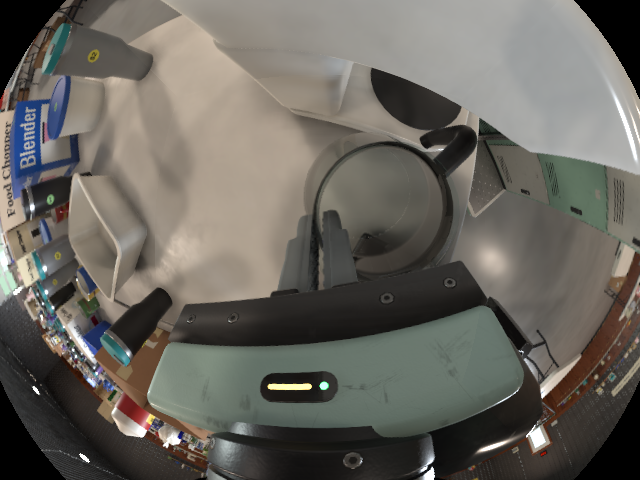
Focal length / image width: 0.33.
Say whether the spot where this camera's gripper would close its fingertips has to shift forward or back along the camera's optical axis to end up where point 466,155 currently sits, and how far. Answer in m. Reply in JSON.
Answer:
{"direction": "back", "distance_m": 0.041}

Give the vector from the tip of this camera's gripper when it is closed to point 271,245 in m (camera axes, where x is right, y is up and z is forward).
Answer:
(-0.081, -0.020, 0.190)

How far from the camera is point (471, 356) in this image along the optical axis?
0.04m

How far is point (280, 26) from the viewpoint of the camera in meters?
0.05

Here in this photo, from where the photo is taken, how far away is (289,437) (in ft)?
0.09

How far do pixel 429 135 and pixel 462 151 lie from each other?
0.08 meters

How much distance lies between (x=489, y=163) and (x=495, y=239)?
1.897 feet

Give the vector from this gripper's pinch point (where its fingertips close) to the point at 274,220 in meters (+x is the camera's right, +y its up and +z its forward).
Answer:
(-0.072, 0.019, 0.173)

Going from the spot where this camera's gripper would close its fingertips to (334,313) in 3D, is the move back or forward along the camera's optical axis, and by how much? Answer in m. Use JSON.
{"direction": "back", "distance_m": 0.094}

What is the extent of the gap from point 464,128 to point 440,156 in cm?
3.6

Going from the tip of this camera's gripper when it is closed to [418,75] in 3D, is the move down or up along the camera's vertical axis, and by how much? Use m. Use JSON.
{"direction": "up", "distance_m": 0.061}

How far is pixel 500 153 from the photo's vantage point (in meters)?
0.64

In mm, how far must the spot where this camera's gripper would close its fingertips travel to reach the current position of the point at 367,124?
165

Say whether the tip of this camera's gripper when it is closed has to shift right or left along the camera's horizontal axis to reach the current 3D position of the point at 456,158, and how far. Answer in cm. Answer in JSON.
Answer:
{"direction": "right", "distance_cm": 9.0}

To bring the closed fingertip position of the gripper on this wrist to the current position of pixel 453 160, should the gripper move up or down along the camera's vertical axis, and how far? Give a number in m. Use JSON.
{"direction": "up", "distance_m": 0.041}

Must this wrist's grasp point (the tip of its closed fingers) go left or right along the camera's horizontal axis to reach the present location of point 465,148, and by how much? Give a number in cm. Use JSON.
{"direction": "right", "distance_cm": 9.7}

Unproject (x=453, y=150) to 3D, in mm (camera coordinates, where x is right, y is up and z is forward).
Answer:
(89, 60, 112)

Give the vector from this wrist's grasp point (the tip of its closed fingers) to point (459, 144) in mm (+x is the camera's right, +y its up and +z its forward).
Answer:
(93, 53, -42)

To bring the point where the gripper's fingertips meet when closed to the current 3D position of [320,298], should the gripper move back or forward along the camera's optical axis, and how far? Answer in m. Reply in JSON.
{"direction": "back", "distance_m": 0.088}

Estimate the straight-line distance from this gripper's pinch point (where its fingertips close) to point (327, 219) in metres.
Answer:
0.02
